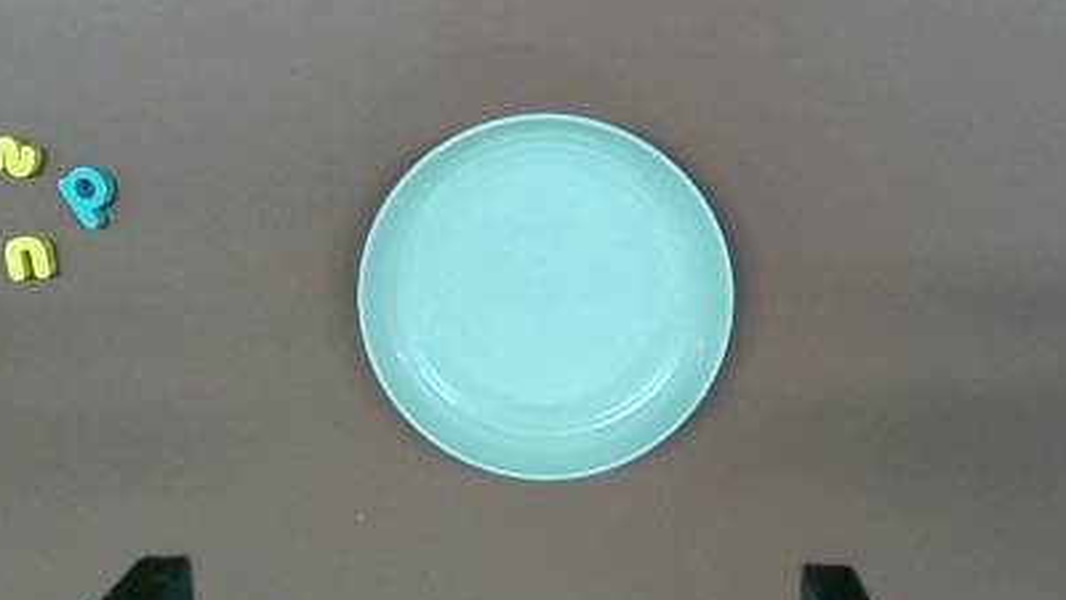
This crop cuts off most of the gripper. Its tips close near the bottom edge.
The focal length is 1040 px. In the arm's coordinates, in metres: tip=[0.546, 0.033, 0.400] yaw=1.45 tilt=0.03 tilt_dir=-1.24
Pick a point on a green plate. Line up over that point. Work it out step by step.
Green plate: at (544, 297)
Where the gripper would land: (569, 226)
Gap right in the image ≈ -0.014 m
Gap up in the image ≈ -0.039 m
Image right, in the arm's axes = (cos(yaw), sin(yaw)) = (cos(1.45), sin(1.45)) = (0.121, 0.993)
Image up, in the arm's axes = (-sin(yaw), cos(yaw)) = (-0.993, 0.121)
Move = gap right × image right + gap up × image up = -0.014 × (0.121, 0.993) + (-0.039) × (-0.993, 0.121) = (0.037, -0.019) m
New position = tip + move = (0.546, 0.033) + (0.037, -0.019) = (0.583, 0.014) m
Distance to move = √(0.037² + (-0.019)²) = 0.042 m
Lined up to begin with (within 0.02 m)? 0.042 ≥ 0.02, so no
